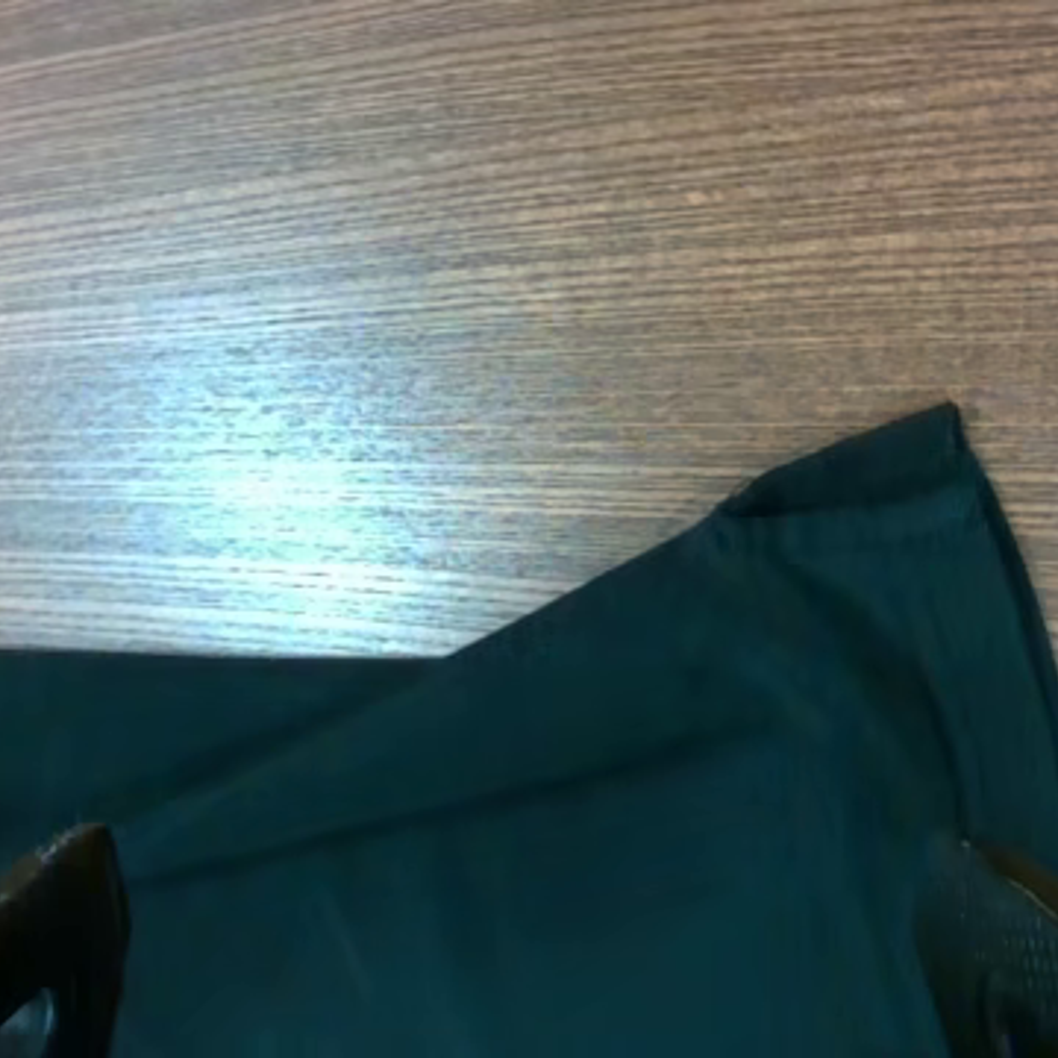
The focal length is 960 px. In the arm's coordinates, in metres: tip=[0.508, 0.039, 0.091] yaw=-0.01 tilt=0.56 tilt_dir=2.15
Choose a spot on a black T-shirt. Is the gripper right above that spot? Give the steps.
Black T-shirt: at (583, 794)
Going straight down, the gripper lands at: (707, 719)
Offset right in the picture ≈ -0.026 m
Offset up in the picture ≈ -0.017 m
Picture right, in the arm's axes = (cos(yaw), sin(yaw)) = (cos(-0.01), sin(-0.01)) = (1.000, -0.010)
Picture up, in the arm's axes = (-sin(yaw), cos(yaw)) = (0.010, 1.000)
Move = offset right × picture right + offset up × picture up = -0.026 × (1.000, -0.010) + (-0.017) × (0.010, 1.000) = (-0.026, -0.017) m
New position = tip + move = (0.508, 0.039) + (-0.026, -0.017) = (0.482, 0.022) m
Length of the move = √((-0.026)² + (-0.017)²) = 0.031 m
Lined up (within 0.02 m)? 0.031 ≥ 0.02, so no
